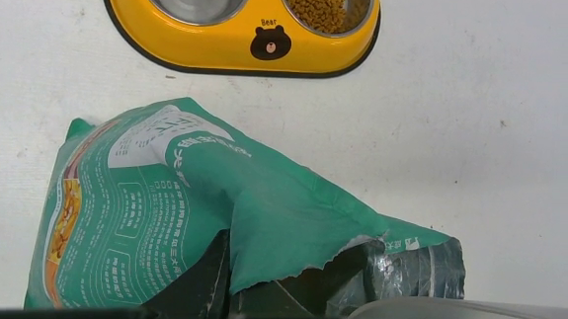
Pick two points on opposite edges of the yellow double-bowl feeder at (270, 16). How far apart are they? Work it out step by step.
Actual span: about 34.8 cm
Endpoints: (111, 16), (379, 16)
Apparent span = 379 - 111 = 268 px
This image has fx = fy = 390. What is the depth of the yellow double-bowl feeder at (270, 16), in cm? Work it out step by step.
Distance from the camera = focal length * actual span / apparent span = 390 * 34.8 / 268 = 50.6 cm
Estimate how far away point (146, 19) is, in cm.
44.6
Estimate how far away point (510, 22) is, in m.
0.64
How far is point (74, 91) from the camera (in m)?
0.45
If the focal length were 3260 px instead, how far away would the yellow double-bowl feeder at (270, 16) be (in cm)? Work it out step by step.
Distance from the camera = focal length * actual span / apparent span = 3260 * 34.8 / 268 = 423.3 cm
